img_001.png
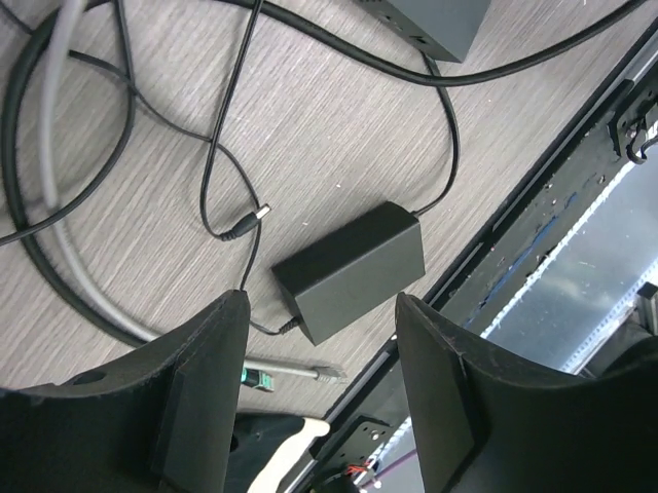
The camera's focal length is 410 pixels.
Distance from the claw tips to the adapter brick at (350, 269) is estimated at 5 in.
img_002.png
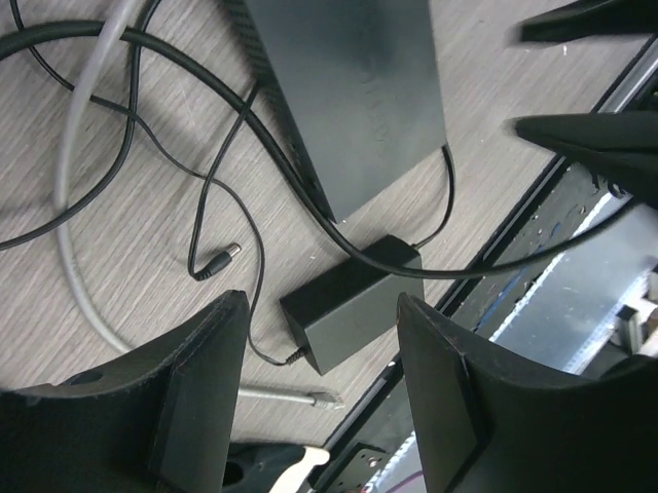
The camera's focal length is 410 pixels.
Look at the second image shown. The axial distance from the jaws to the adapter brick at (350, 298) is 3 in.
